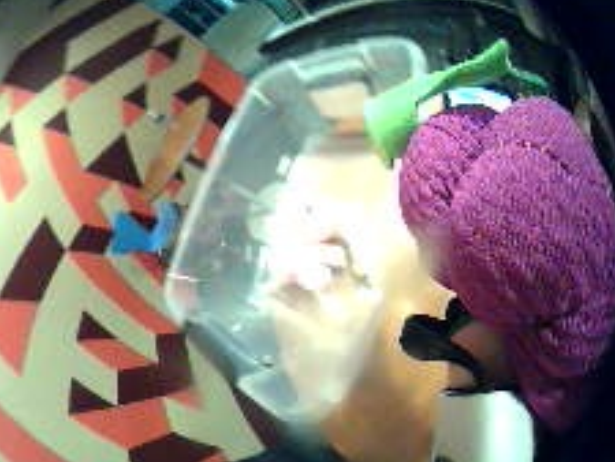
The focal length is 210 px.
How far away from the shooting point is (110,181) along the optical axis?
1304mm

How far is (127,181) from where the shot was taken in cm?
141.8

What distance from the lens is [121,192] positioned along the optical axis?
1395 mm

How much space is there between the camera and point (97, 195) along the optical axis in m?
1.220

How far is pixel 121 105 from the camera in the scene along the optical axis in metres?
1.224
